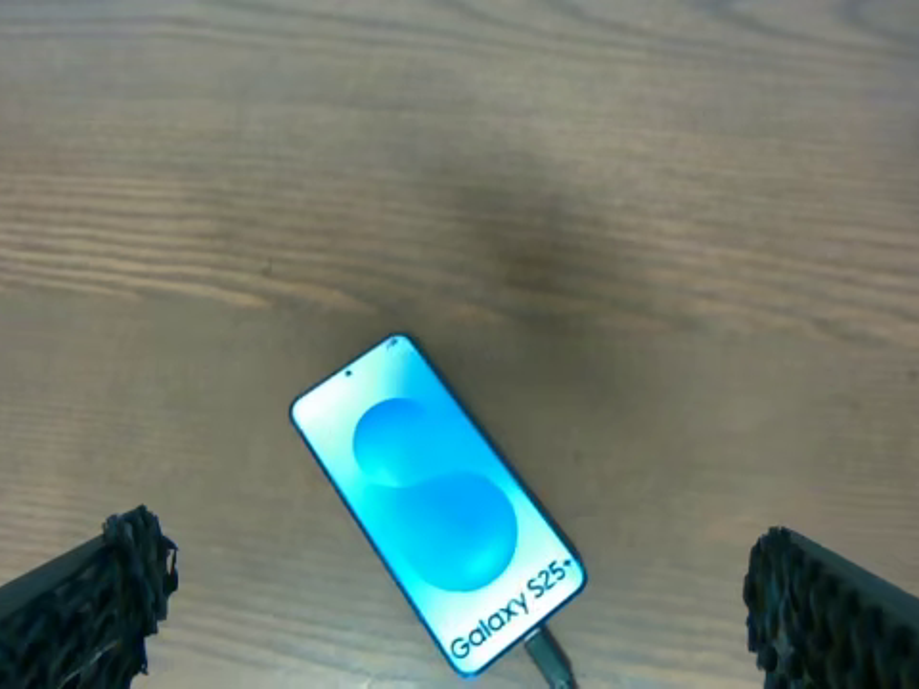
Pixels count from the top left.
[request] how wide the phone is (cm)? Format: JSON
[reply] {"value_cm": 7.3}
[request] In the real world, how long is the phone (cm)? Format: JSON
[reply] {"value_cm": 15.3}
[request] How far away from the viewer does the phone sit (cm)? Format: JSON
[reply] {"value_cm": 28.7}
